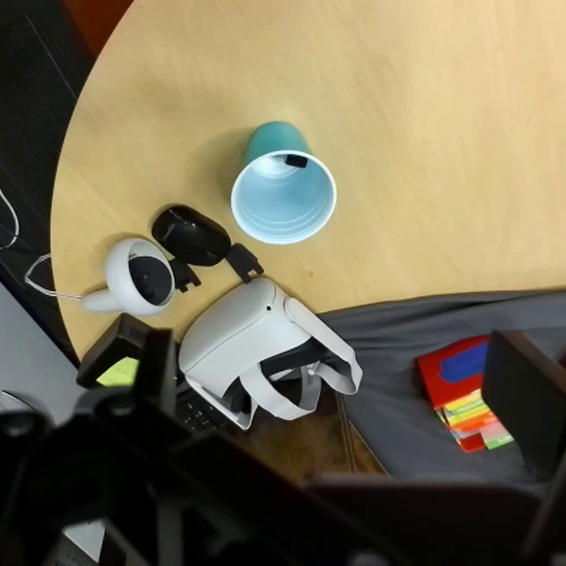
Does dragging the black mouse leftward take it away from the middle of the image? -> Yes.
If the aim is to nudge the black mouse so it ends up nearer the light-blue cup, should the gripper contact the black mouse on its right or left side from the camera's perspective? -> Left.
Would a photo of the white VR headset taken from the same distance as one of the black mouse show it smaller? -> No.
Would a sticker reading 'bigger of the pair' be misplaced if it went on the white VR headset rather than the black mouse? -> No.
